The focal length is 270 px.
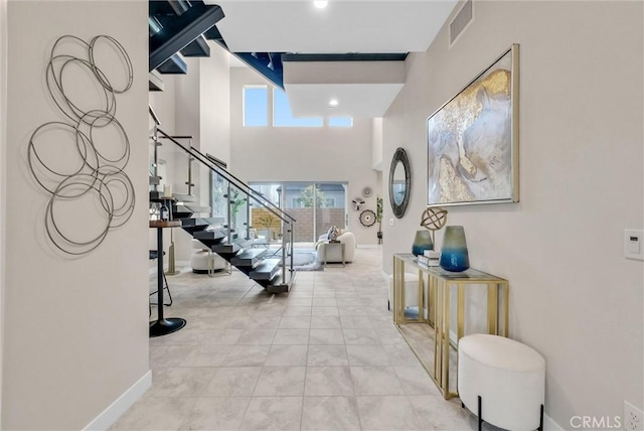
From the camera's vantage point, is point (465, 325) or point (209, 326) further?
point (209, 326)

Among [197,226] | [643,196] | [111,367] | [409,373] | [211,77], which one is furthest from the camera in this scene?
[211,77]

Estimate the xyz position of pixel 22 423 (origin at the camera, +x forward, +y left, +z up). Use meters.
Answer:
(1.21, 1.32, -0.92)

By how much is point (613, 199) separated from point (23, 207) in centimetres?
258

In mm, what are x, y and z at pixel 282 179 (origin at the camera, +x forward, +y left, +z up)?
(9500, 1381, 1241)

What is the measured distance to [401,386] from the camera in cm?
198

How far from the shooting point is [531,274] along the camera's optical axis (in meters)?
1.64

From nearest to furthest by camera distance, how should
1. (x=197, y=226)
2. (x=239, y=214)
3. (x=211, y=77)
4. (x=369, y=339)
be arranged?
(x=369, y=339) < (x=197, y=226) < (x=239, y=214) < (x=211, y=77)

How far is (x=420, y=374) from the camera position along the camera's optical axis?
6.98ft

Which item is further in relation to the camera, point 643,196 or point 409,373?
point 409,373

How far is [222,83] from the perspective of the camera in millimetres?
8195

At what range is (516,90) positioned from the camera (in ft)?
5.62

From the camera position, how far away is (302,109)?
15.9 feet

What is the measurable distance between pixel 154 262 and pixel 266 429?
5.40m

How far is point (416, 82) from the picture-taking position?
3.47 metres

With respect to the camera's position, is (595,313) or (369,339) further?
(369,339)

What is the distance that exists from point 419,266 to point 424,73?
7.47 feet

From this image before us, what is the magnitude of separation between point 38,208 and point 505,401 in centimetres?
247

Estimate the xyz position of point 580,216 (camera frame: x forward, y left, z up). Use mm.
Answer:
(1326, -1252, -2)

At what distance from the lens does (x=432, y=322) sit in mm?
2992

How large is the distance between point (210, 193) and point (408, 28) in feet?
14.8

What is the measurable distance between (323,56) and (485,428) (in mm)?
4185

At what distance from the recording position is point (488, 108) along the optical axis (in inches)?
77.4
